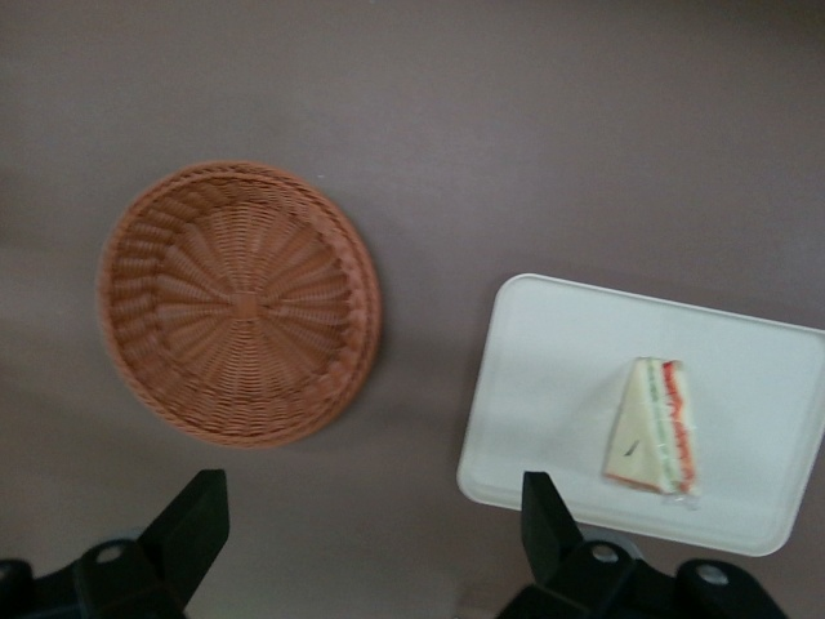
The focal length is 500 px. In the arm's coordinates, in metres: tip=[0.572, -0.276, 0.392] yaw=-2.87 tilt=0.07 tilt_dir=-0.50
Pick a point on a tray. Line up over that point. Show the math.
Tray: at (567, 388)
Going straight down, the gripper lands at: (422, 323)
Offset right in the picture ≈ 0.161 m
Offset up in the picture ≈ -0.075 m
Picture right, in the arm's axes = (cos(yaw), sin(yaw)) = (cos(-2.87), sin(-2.87)) = (-0.963, -0.268)
Picture up, in the arm's axes = (-sin(yaw), cos(yaw)) = (0.268, -0.963)
Move = offset right × picture right + offset up × picture up = 0.161 × (-0.963, -0.268) + (-0.075) × (0.268, -0.963) = (-0.175, 0.029) m
New position = tip + move = (0.572, -0.276) + (-0.175, 0.029) = (0.397, -0.247) m
Distance to move = √((-0.175)² + 0.029²) = 0.177 m
Lined up before moving (within 0.02 m)? 0.177 ≥ 0.02, so no
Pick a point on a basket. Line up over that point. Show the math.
Basket: at (239, 303)
Going straight down, the gripper lands at: (422, 323)
Offset right in the picture ≈ -0.198 m
Offset up in the picture ≈ 0.025 m
Picture right, in the arm's axes = (cos(yaw), sin(yaw)) = (cos(-2.87), sin(-2.87)) = (-0.963, -0.268)
Picture up, in the arm's axes = (-sin(yaw), cos(yaw)) = (0.268, -0.963)
Move = offset right × picture right + offset up × picture up = -0.198 × (-0.963, -0.268) + 0.025 × (0.268, -0.963) = (0.197, 0.029) m
New position = tip + move = (0.572, -0.276) + (0.197, 0.029) = (0.769, -0.247) m
Distance to move = √(0.197² + 0.029²) = 0.199 m
Lined up before moving (within 0.02 m)? 0.199 ≥ 0.02, so no
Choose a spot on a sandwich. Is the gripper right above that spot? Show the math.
Sandwich: at (656, 427)
Going straight down, the gripper lands at: (422, 323)
Offset right in the picture ≈ 0.233 m
Offset up in the picture ≈ -0.099 m
Picture right, in the arm's axes = (cos(yaw), sin(yaw)) = (cos(-2.87), sin(-2.87)) = (-0.963, -0.268)
Picture up, in the arm's axes = (-sin(yaw), cos(yaw)) = (0.268, -0.963)
Move = offset right × picture right + offset up × picture up = 0.233 × (-0.963, -0.268) + (-0.099) × (0.268, -0.963) = (-0.251, 0.033) m
New position = tip + move = (0.572, -0.276) + (-0.251, 0.033) = (0.321, -0.243) m
Distance to move = √((-0.251)² + 0.033²) = 0.253 m
Lined up (within 0.02 m)? 0.253 ≥ 0.02, so no
